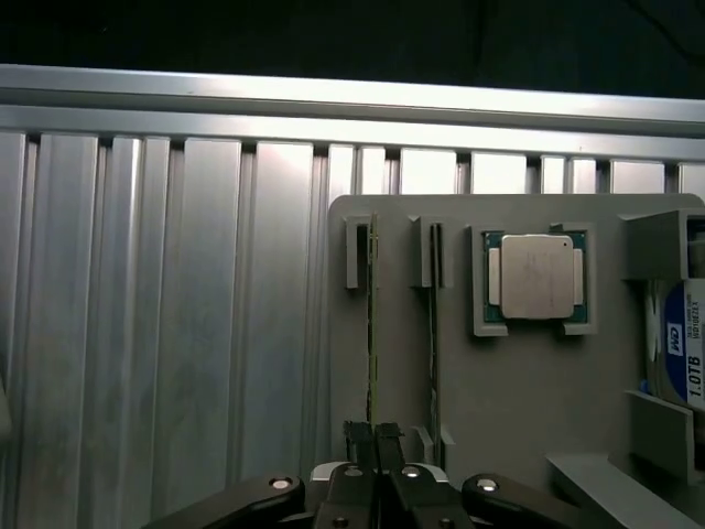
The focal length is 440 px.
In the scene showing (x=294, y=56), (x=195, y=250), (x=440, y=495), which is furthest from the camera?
(x=294, y=56)

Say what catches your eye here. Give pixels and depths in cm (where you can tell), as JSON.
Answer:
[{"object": "processor chip", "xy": [535, 276], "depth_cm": 21.7}, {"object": "ram", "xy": [370, 320]}, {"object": "hard drive", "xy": [682, 353], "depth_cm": 20.1}, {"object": "grey holder", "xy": [517, 385], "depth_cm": 22.8}]

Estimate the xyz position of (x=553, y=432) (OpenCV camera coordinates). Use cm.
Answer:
(10.7, 8.7, 22.9)

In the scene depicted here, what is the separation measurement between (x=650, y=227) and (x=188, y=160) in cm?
24.3

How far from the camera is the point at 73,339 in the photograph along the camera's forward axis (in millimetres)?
234

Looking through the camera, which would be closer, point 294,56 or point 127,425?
point 127,425

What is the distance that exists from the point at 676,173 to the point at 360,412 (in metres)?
0.223

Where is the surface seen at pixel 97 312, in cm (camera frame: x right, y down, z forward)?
(-13.9, 2.3, 23.5)

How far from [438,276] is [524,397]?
0.083 m

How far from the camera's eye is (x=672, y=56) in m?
1.146

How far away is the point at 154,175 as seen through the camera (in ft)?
0.782

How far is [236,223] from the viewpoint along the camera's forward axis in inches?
9.41

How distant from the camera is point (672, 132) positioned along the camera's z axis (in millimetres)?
246

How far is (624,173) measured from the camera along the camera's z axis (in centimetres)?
24.2

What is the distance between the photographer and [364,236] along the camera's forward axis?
0.213 metres

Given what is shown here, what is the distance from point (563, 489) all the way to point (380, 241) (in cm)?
16.0

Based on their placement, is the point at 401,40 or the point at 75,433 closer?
the point at 75,433

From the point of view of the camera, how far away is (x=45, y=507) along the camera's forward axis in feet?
0.756
